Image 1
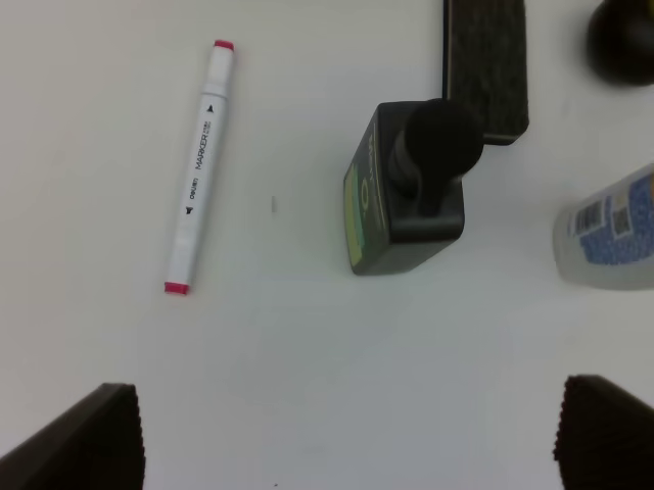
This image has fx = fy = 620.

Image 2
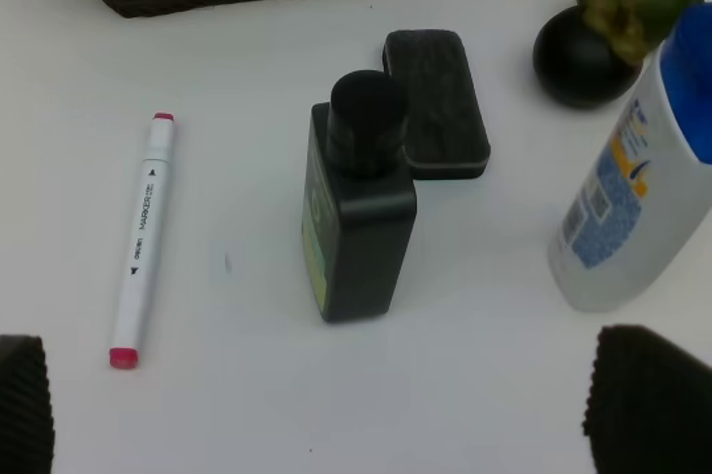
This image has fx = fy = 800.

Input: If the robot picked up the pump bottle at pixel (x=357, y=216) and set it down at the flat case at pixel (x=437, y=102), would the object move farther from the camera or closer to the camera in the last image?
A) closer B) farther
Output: B)
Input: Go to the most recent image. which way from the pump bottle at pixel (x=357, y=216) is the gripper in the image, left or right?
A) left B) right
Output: A)
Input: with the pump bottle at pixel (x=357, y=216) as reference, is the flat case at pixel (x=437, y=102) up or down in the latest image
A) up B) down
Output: A)
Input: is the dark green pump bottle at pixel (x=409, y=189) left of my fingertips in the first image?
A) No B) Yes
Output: A)
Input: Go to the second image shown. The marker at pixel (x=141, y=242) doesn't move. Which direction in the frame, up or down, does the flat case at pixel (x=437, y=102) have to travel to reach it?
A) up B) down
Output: B)
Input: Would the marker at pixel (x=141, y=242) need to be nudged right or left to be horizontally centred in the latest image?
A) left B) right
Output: B)
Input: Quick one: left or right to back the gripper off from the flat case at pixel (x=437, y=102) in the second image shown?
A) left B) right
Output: A)
